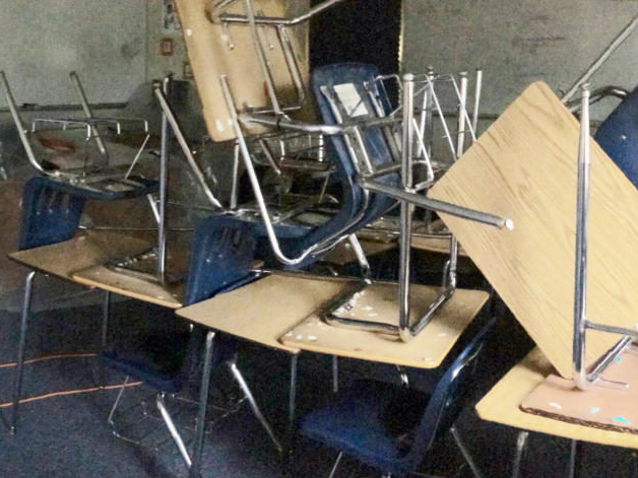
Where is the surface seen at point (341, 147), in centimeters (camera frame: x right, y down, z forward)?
(6, -22, 214)

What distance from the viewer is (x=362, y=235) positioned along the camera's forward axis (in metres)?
3.24

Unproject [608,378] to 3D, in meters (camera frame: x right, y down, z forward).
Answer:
(0.59, 0.28, 1.75)

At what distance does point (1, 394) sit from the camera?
3.55m

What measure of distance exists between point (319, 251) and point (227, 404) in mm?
1196

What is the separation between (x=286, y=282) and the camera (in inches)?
102

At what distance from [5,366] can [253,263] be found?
1.66m

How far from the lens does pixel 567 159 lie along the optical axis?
1555 mm

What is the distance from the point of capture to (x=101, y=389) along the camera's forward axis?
11.7ft

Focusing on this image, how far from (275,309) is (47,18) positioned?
4410 mm

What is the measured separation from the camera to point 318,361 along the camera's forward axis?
12.5 feet

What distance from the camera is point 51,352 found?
401cm

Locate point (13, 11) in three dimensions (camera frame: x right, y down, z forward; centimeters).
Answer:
(-197, -148, 590)

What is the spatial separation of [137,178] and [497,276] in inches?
72.3

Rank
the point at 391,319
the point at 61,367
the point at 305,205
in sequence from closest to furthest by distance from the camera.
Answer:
the point at 391,319, the point at 305,205, the point at 61,367

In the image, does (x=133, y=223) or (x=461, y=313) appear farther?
(x=133, y=223)

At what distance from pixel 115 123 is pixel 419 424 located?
247 centimetres

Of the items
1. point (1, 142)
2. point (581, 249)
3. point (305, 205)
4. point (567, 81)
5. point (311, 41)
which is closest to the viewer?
point (581, 249)

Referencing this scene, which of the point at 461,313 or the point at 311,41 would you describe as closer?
the point at 461,313

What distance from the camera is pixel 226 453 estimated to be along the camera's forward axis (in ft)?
9.78

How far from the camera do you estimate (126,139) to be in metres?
5.44

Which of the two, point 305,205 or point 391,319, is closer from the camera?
point 391,319

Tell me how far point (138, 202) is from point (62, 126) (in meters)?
0.60
